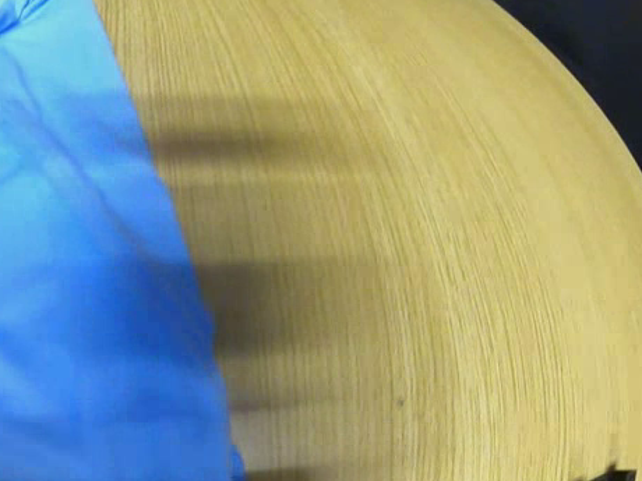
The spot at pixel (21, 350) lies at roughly 127 mm from the camera.
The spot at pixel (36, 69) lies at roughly 189 mm from the camera.
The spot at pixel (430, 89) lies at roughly 275 mm from the camera.
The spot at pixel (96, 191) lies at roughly 159 mm from the camera.
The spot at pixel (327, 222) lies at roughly 195 mm from the camera.
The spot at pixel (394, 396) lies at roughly 168 mm from the camera.
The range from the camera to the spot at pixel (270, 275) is 174 mm.
